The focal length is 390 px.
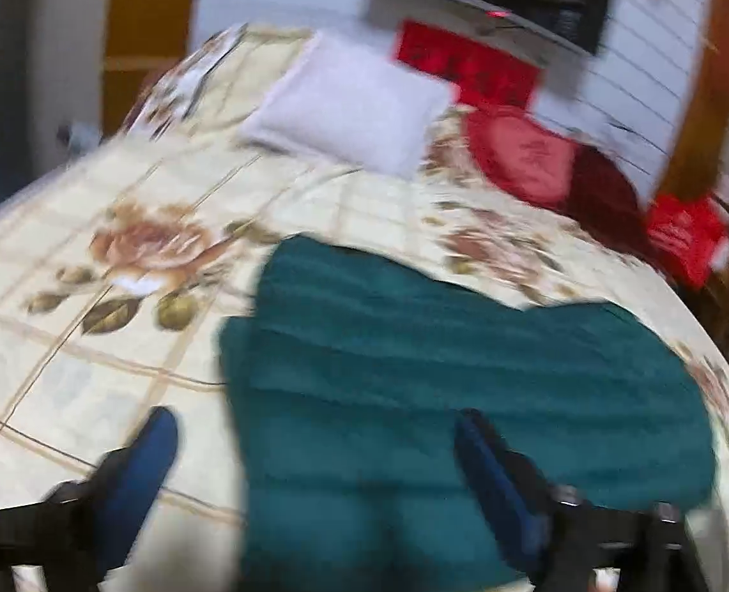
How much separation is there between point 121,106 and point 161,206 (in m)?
0.936

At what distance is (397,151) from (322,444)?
77.4 centimetres

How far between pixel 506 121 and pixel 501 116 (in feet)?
0.077

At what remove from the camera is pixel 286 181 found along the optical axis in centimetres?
64.8

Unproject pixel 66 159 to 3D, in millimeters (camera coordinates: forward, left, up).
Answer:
(1162, 1155, 568)

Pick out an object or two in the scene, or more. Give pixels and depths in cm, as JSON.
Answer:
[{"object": "dark green quilted jacket", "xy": [424, 402], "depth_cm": 21.7}, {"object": "flowered bedspread", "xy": [79, 357], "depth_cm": 25.5}, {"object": "white pillow", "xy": [354, 108], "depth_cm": 80.9}]

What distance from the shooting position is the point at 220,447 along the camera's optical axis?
23.9 centimetres

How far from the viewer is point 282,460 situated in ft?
0.575

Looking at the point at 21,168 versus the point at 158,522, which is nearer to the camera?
the point at 158,522

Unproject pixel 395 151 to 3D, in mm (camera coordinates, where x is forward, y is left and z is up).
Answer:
(839, -74, 323)

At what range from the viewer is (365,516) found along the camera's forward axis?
167 millimetres

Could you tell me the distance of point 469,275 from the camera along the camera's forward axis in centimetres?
53.8

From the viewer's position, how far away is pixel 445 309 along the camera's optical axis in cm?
30.2

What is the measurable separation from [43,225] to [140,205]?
0.463ft

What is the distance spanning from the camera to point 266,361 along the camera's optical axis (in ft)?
0.705

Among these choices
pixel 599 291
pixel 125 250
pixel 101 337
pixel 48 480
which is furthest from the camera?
pixel 599 291

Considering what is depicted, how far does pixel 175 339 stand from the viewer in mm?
304

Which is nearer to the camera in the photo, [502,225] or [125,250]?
[125,250]
